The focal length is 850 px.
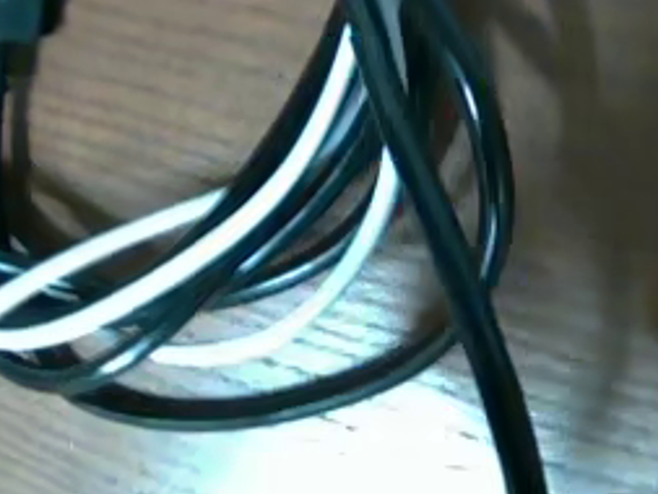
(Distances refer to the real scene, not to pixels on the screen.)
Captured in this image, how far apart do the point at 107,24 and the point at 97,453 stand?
7.8 cm

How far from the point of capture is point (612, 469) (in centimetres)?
12.3

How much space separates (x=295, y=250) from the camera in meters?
0.14

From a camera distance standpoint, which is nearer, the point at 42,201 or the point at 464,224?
the point at 464,224

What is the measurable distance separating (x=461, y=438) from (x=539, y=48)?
6.0 centimetres

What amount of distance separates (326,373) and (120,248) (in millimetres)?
42

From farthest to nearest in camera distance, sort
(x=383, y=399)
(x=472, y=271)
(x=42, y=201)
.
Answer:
(x=42, y=201) → (x=383, y=399) → (x=472, y=271)

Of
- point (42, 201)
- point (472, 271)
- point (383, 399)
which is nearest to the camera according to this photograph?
point (472, 271)

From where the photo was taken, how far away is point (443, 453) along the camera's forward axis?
0.13 meters

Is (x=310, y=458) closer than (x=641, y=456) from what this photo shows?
No

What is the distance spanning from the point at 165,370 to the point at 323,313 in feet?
0.11

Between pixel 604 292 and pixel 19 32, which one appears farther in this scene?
pixel 19 32

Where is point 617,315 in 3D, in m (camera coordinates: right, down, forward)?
(0.042, 0.010, 0.121)

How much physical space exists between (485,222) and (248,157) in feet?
0.14

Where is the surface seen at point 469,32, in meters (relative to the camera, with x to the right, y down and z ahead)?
(0.021, -0.031, 0.125)

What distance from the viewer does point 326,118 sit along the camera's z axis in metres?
0.13

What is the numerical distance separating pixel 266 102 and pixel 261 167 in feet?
0.04

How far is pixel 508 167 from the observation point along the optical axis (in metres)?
0.12

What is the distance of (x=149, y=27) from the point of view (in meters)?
0.14

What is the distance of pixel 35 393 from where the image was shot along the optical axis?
163 mm

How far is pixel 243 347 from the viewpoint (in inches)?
5.58

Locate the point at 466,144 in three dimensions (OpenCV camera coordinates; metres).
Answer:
(0.021, -0.015, 0.127)

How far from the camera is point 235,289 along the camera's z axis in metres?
0.14
